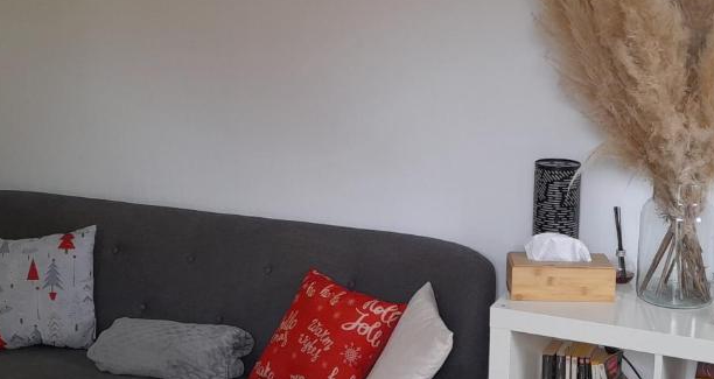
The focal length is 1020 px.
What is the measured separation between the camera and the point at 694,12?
2.32 m

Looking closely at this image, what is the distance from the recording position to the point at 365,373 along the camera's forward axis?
248 centimetres

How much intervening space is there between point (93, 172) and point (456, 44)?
53.4 inches

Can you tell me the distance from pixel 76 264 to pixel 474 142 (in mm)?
1219

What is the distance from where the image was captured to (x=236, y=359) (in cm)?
277

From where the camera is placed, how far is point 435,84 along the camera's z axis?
2785 mm

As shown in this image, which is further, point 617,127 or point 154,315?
point 154,315

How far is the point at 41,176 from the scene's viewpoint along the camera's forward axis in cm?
350

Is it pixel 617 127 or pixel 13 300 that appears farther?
pixel 13 300

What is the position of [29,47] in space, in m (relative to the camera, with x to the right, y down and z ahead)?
(-1.09, -0.48, 3.40)

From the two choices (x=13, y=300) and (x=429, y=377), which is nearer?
(x=429, y=377)

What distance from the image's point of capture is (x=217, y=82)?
311 centimetres

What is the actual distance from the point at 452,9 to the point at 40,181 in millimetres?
1614

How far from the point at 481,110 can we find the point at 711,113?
28.2 inches

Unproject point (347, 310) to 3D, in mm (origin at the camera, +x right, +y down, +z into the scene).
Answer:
(-25, 302, 2566)

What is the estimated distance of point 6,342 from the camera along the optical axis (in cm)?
297

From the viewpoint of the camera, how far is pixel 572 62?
2.48m

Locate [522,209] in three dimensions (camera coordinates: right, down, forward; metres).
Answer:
(0.44, 0.05, 2.74)

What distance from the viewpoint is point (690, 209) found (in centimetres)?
225

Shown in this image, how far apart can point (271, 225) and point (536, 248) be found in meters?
0.88

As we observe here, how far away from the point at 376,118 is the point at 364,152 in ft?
0.35
